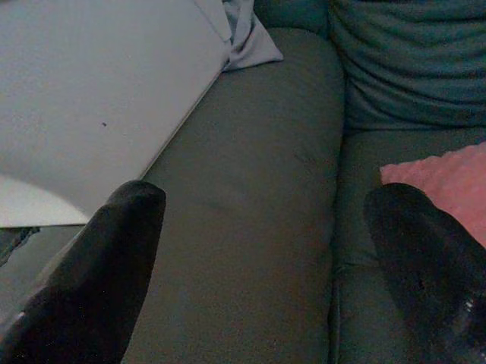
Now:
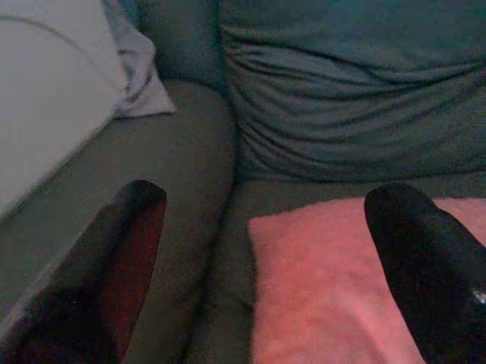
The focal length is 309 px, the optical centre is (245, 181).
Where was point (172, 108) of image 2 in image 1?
[278, 56]
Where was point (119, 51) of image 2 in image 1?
[223, 1]
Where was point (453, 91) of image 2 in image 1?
out of view
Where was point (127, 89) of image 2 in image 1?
[231, 39]
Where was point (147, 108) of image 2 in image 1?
[254, 57]
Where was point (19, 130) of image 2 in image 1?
[146, 84]
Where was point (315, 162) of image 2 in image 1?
[448, 103]
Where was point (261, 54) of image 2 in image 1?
out of view
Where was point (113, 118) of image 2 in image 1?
[222, 71]
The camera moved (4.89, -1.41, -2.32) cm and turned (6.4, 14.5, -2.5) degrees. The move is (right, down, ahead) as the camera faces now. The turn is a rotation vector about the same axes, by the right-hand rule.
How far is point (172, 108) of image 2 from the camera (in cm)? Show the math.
Match in image 1: (278, 56)
Lens distortion: small
With the camera's turn undone = (278, 56) rotated by (-6.4, -14.5, 2.5) degrees = (204, 94)
Parallax in x = 204 - 172 = 32 px
Pixels from centre = 204 - 245 = -41 px
Depth = (focal length × move right - pixels from centre × move ahead) / parallax = (309 × 4.89 - (-41) × (-2.32)) / 32 = (1511.01 - 95.12) / 32 = 1415.89 / 32 = 44.2 cm
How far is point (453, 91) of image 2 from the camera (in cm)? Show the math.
Match in image 1: out of view, so can't triangulate
Depth ≈ 45.3 cm
